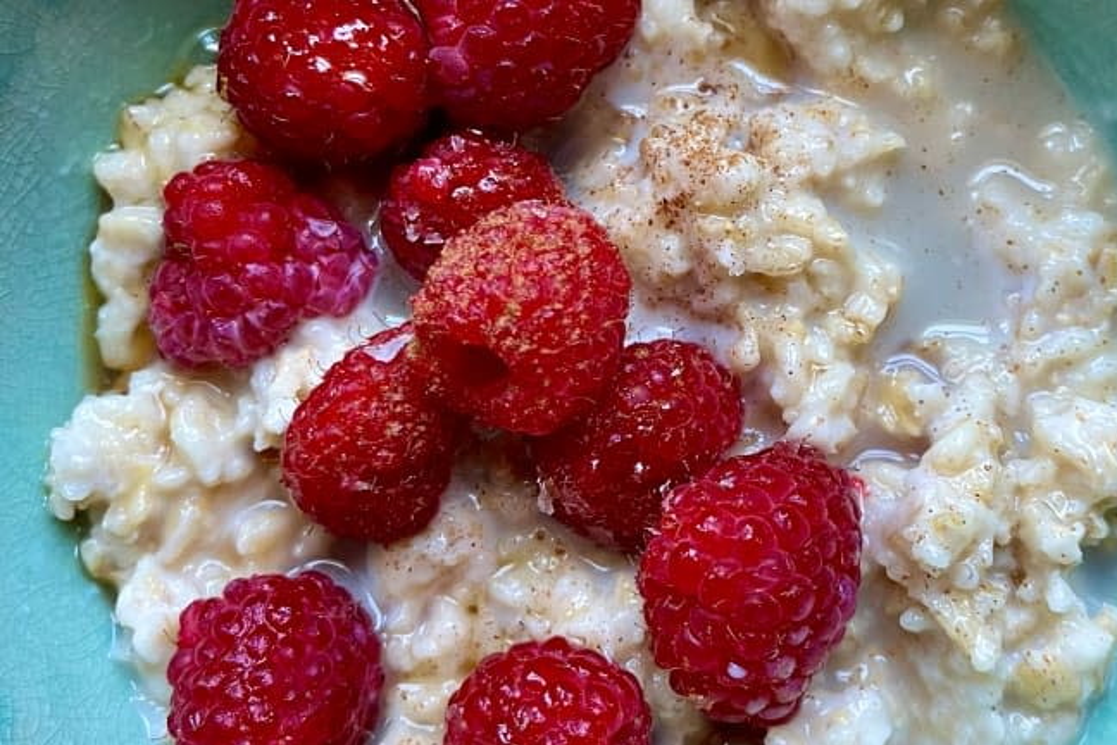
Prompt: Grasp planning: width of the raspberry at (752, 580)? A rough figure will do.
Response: ~2 cm

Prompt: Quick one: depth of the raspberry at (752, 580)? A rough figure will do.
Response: ~18 cm

